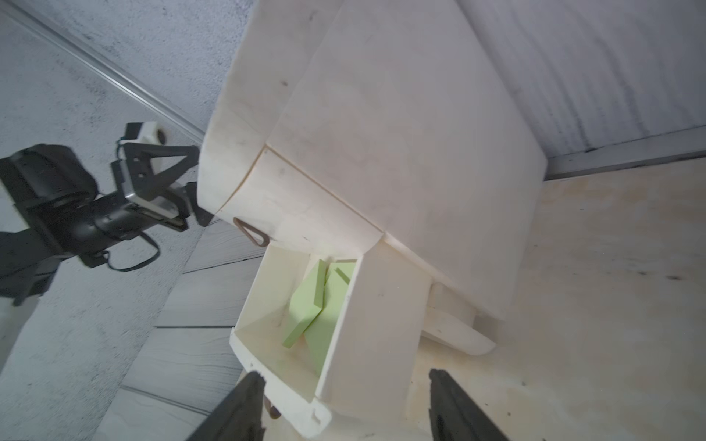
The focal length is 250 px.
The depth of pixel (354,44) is 13 centimetres.
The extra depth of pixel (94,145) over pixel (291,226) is 38 centimetres.
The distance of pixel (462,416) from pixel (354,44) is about 15 centimetres.
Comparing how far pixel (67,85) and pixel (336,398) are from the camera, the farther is pixel (67,85).
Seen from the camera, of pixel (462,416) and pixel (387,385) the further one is pixel (387,385).
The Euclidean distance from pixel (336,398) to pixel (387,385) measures 3 centimetres.
